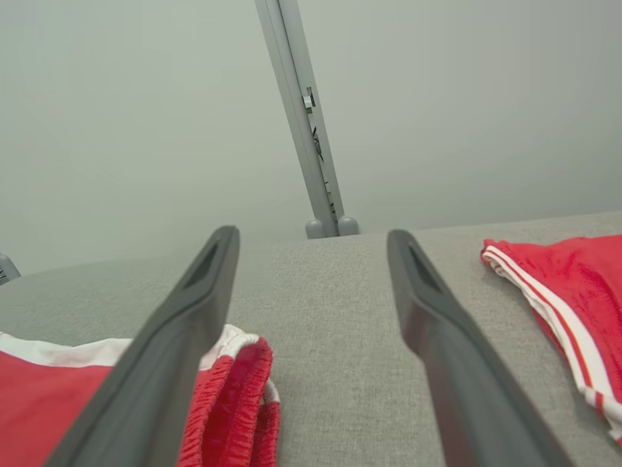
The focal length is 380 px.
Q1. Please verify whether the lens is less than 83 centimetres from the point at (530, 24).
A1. yep

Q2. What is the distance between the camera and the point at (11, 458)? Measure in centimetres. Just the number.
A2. 23.5

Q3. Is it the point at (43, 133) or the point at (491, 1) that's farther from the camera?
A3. point at (43, 133)

